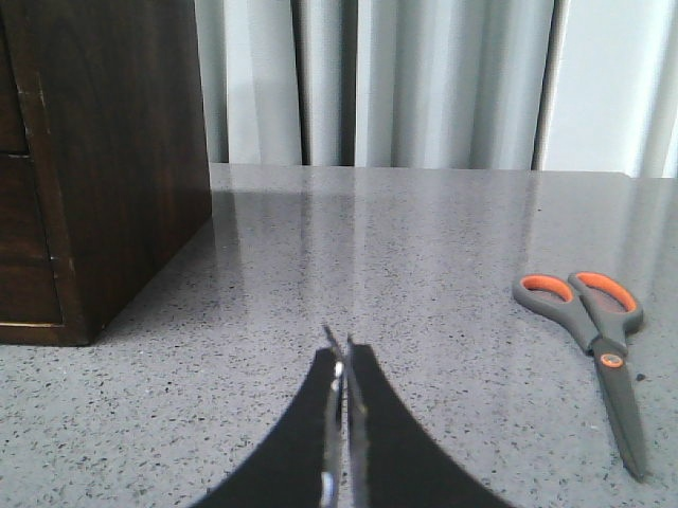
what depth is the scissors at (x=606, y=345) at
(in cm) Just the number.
30.2
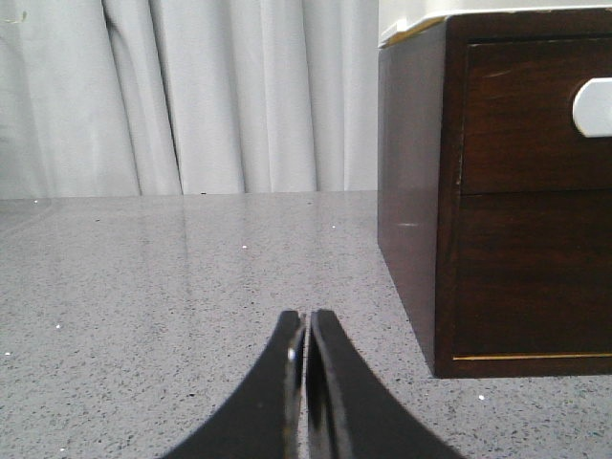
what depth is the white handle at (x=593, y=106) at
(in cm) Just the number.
24.6
